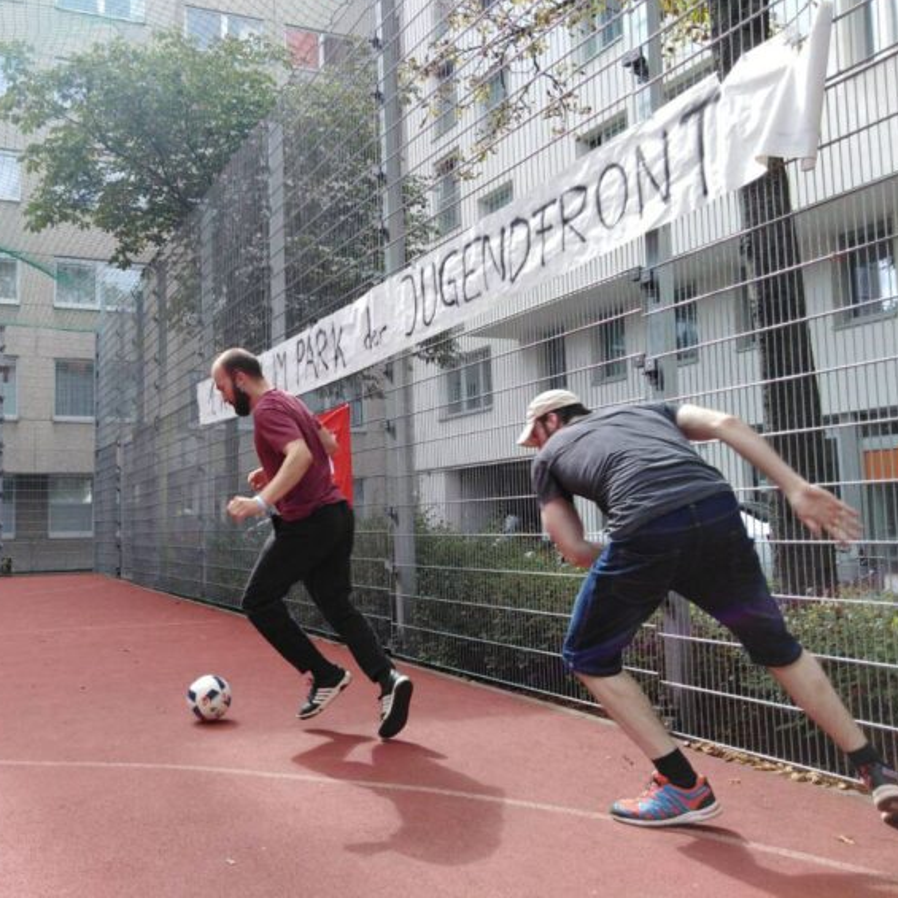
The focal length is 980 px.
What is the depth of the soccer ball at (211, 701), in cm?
466.8
